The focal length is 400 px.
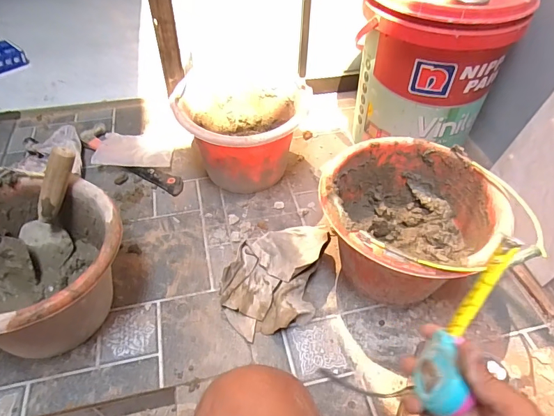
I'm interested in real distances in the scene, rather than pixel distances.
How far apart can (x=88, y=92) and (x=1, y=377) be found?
84.1 cm

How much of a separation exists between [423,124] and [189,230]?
53.6 centimetres

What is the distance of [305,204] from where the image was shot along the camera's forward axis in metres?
0.879

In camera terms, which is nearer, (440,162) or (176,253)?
(440,162)

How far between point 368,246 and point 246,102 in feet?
1.812

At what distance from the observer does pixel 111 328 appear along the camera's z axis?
0.684 meters

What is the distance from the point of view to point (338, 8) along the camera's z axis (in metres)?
1.052

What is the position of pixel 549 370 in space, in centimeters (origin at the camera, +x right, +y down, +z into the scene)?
(43.0, 25.7, 63.5)

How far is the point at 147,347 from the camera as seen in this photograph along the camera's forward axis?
66.0cm

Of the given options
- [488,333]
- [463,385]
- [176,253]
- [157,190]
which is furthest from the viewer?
[157,190]

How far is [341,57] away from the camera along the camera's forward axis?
44.39 inches

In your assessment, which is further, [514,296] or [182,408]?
[514,296]

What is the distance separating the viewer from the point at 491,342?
0.668 m

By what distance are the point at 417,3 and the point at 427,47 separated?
0.256ft

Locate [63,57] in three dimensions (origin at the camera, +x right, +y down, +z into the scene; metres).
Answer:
(-0.697, -0.489, 1.311)

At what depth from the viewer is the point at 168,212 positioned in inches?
34.08

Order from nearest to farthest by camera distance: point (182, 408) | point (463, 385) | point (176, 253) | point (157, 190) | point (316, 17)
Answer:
point (463, 385) → point (182, 408) → point (176, 253) → point (157, 190) → point (316, 17)

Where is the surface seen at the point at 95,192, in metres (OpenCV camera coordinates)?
(-0.285, -0.023, 0.632)

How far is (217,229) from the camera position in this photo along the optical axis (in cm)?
83.1

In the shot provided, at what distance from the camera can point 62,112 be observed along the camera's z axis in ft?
3.746

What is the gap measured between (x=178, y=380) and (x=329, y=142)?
0.661m

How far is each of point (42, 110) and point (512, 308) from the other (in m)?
1.241
